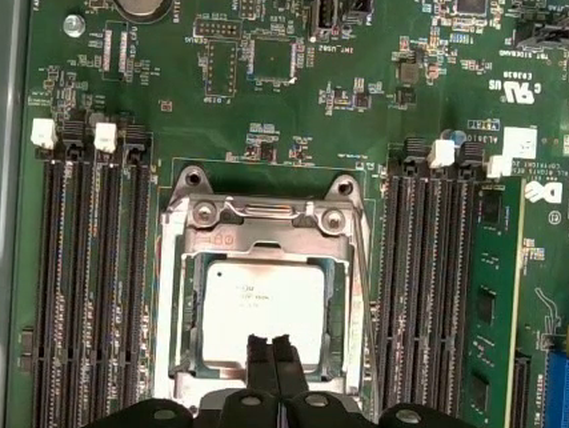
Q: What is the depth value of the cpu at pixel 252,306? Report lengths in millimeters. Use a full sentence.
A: The cpu at pixel 252,306 lies at roughly 190 millimeters from the camera.
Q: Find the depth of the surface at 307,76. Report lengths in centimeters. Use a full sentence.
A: The camera sees the surface at 307,76 at a depth of 19.6 centimeters.
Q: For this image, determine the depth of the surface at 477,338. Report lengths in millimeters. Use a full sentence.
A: The surface at 477,338 has a depth from the camera of 198 millimeters.
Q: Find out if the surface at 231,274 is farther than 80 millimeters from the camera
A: Yes.
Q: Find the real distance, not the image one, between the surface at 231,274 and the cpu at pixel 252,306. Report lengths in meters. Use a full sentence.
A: Taking depth into account, the surface at 231,274 and the cpu at pixel 252,306 are 0.014 meters apart.
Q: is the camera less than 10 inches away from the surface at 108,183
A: Yes.
